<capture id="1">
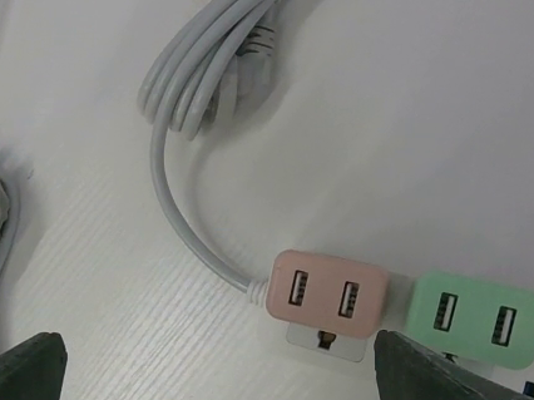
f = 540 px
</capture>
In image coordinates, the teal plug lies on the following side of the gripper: right.
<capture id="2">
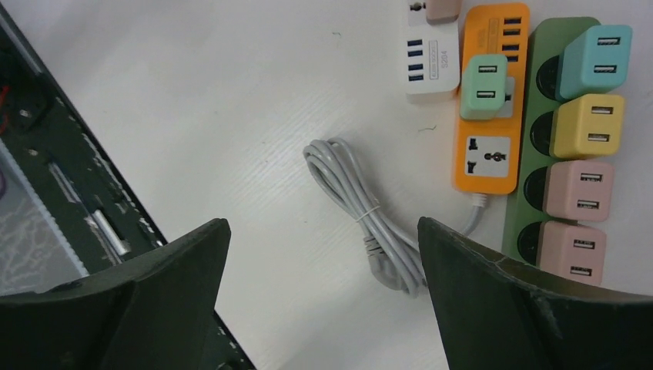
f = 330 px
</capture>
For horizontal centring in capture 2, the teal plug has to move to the left.
